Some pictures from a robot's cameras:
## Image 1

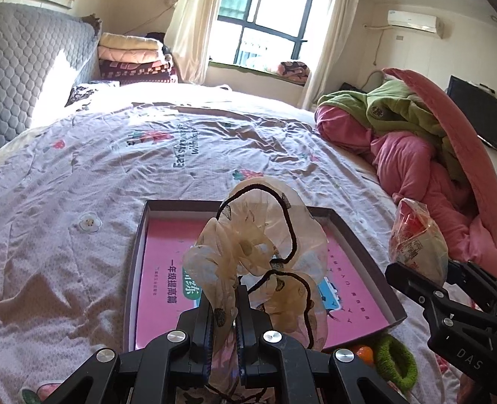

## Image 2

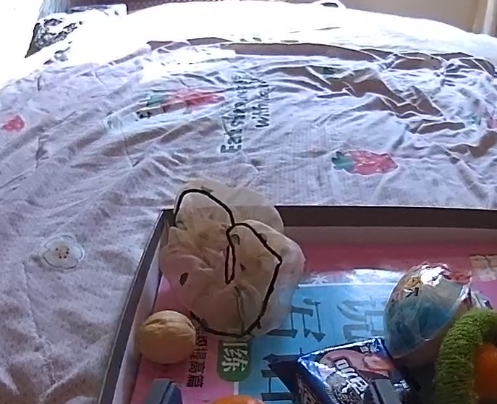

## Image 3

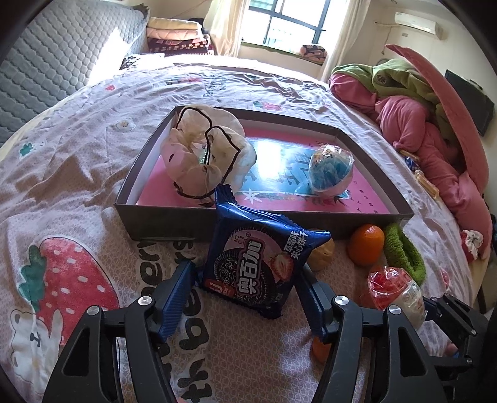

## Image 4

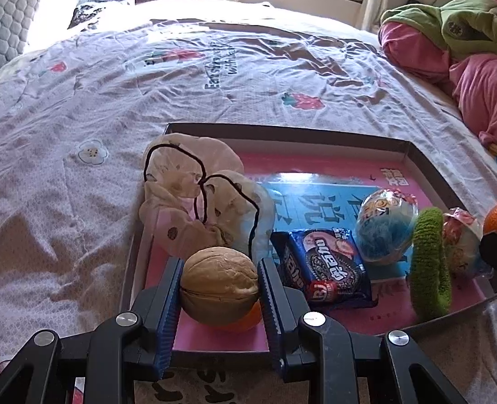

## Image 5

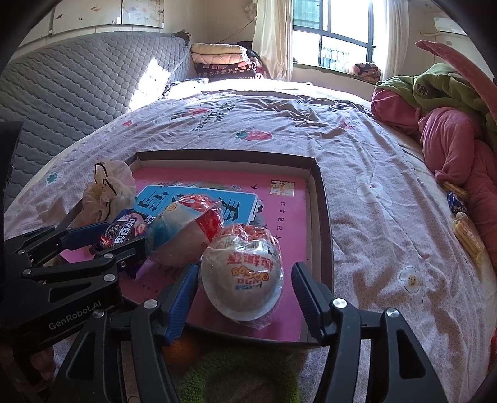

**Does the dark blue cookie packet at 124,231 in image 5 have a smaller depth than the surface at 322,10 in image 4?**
yes

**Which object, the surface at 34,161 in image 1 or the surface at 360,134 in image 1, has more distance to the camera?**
the surface at 360,134 in image 1

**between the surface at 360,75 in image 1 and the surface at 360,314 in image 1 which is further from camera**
the surface at 360,75 in image 1

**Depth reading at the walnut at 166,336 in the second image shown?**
around 23.6 centimeters

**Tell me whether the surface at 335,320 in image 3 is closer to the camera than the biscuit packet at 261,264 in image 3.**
yes

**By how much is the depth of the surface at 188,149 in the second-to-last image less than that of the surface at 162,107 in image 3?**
10.8 centimeters

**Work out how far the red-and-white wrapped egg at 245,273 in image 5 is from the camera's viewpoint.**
around 9.5 centimeters

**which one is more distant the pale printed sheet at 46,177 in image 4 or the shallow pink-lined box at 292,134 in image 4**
the shallow pink-lined box

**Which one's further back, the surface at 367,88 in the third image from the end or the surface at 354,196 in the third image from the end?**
the surface at 367,88 in the third image from the end

